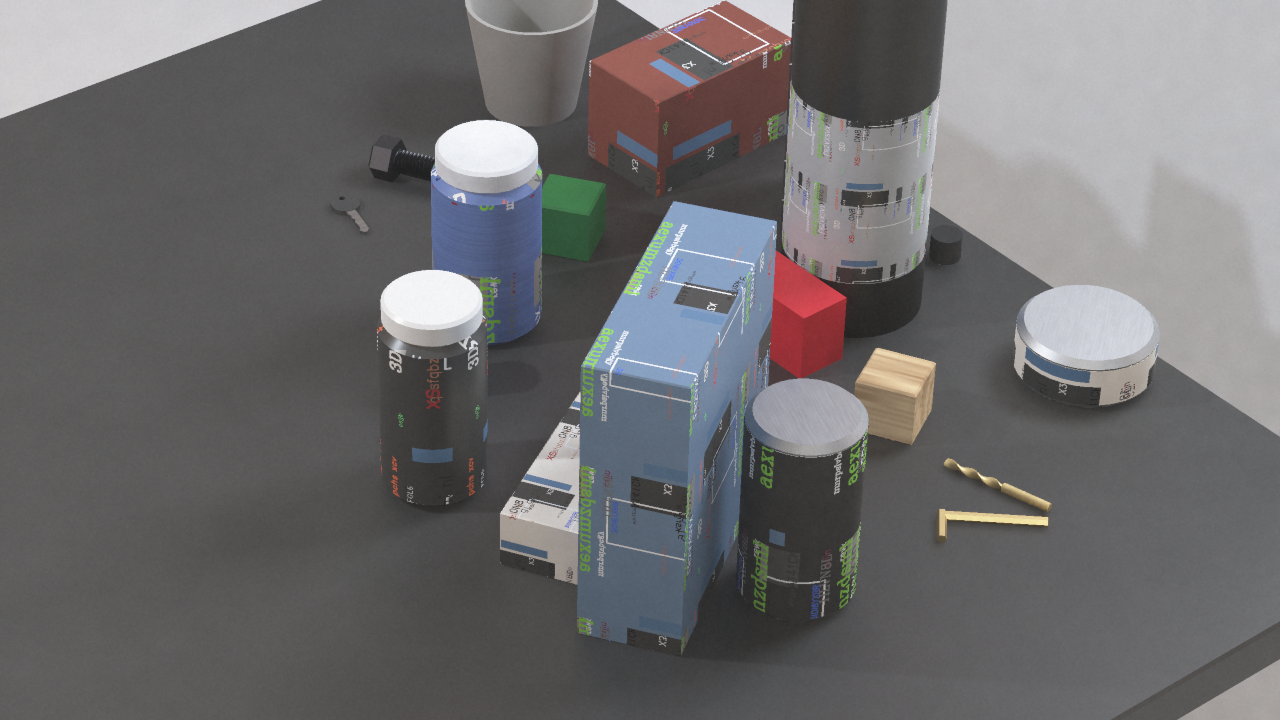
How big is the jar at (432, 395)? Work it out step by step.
Physical size: about 13.6 cm
Opposite edges: (431, 270), (434, 506)
Size in pixels = sqrt((434 - 431)^2 + (506 - 270)^2) = 236 px
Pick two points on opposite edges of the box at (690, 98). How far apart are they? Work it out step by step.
Physical size: about 9.7 cm
Opposite edges: (659, 29), (721, 165)
Size in pixels = sqrt((721 - 659)^2 + (165 - 29)^2) = 149 px
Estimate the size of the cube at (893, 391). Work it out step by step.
Physical size: about 5.0 cm
Opposite edges: (882, 437), (903, 355)
Size in pixels = sqrt((903 - 882)^2 + (437 - 355)^2) = 85 px
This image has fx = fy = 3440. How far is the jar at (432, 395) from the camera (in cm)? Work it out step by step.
Distance from the camera = focal length * physical size / size in pixels = 3440 * 13.6 / 236 = 198.2 cm
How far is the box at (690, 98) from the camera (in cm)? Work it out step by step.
Distance from the camera = focal length * physical size / size in pixels = 3440 * 9.7 / 149 = 223.9 cm
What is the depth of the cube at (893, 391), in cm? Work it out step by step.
Distance from the camera = focal length * physical size / size in pixels = 3440 * 5.0 / 85 = 202.4 cm
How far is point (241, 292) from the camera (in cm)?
211.4
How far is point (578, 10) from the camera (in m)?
2.279
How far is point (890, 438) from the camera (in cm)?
200.7
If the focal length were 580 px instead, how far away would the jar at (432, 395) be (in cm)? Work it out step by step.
Distance from the camera = focal length * physical size / size in pixels = 580 * 13.6 / 236 = 33.4 cm
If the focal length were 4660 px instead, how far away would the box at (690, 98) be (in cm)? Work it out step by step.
Distance from the camera = focal length * physical size / size in pixels = 4660 * 9.7 / 149 = 303.4 cm
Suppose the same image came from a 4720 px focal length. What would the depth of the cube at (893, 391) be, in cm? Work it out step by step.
Distance from the camera = focal length * physical size / size in pixels = 4720 * 5.0 / 85 = 277.6 cm
